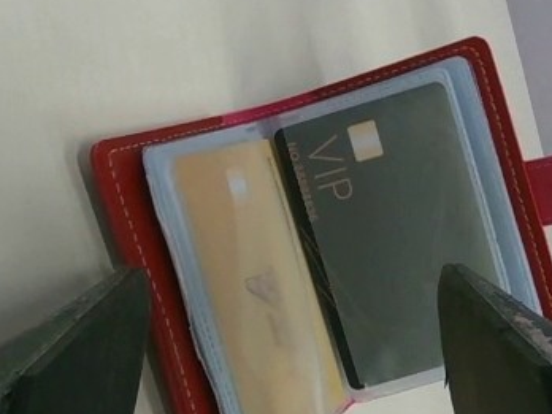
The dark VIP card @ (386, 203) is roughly 5.0 cm across.
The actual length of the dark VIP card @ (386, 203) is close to 7.8 cm.
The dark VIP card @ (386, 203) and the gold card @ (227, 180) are 4.7 cm apart.
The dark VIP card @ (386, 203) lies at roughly 19.4 cm from the camera.
